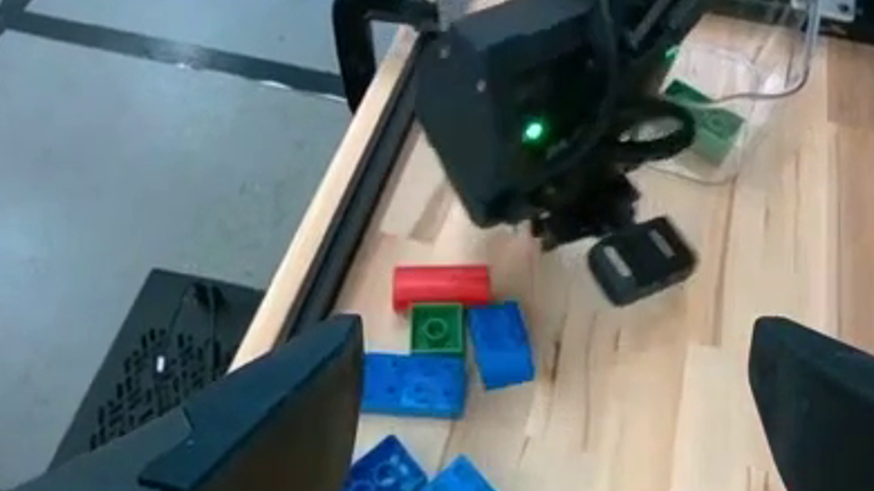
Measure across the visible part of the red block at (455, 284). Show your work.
Actual size ≈ 6.1 cm
Opposite edges: (394, 290), (490, 281)
Size in pixels = √((490 − 394)² + (290 − 281)²) = 96 px
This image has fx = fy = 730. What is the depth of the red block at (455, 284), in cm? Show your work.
Distance = focal length × actual size / size in pixels = 730 × 6.1 / 96 = 46.4 cm
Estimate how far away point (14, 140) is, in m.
1.59
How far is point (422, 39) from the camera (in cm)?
58.5
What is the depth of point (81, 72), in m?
1.70
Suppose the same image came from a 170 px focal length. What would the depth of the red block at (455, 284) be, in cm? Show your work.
Distance = focal length × actual size / size in pixels = 170 × 6.1 / 96 = 10.8 cm
